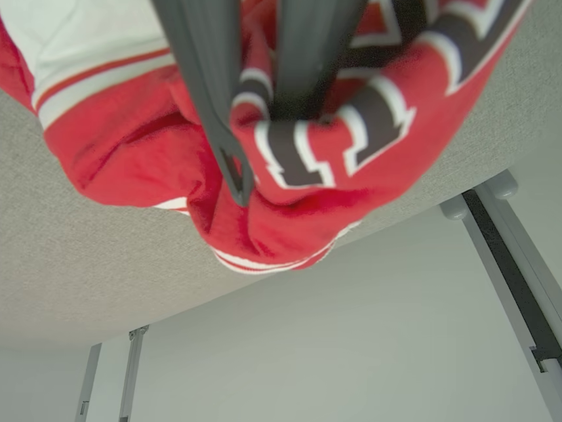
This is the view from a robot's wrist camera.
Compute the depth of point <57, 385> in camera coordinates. roughly 865 millimeters
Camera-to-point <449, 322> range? roughly 527 millimeters
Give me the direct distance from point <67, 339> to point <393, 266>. roughly 649 millimeters
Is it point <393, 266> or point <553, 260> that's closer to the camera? point <553, 260>
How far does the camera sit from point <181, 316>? roughly 974 millimeters
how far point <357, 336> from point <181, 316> roughly 590 millimeters
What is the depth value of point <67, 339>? roughly 582 millimeters
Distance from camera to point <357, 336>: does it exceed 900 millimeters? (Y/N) N
